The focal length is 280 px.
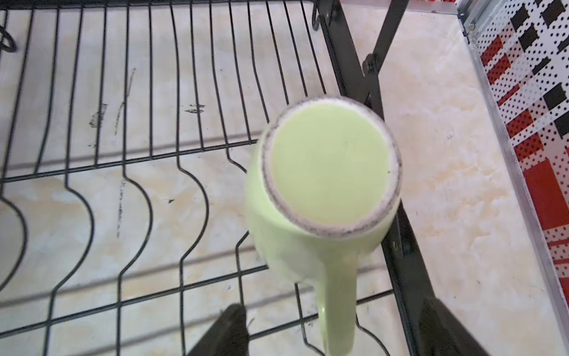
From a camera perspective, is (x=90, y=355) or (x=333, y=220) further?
(x=90, y=355)

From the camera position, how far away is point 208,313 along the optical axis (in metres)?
0.204

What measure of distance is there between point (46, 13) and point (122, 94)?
0.116m

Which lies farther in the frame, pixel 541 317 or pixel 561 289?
pixel 561 289

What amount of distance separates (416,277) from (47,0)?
0.351 meters

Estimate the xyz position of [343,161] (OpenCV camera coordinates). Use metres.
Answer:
(0.025, -0.007, 0.111)

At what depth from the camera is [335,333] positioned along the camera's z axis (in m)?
0.133

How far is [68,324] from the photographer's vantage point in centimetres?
20.3

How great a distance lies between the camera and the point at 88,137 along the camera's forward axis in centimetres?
24.7

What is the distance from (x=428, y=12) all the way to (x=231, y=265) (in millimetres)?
353

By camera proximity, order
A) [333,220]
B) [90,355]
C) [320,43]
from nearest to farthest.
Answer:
[333,220] → [90,355] → [320,43]

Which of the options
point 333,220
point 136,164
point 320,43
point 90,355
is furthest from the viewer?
point 320,43

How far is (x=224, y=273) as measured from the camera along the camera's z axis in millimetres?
212

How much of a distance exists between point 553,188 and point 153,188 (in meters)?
0.394

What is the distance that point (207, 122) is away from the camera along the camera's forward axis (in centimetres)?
25.1

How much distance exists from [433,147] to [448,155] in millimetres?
17

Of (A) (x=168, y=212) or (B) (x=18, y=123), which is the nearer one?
(A) (x=168, y=212)

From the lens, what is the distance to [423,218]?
23.1 cm

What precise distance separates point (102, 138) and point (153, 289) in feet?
0.393

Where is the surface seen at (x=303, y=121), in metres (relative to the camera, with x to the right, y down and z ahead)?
(0.009, -0.022, 0.117)

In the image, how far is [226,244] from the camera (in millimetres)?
219

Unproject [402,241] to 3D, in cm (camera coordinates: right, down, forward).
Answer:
(7.4, 3.7, 16.4)

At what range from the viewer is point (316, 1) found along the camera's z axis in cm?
28.1
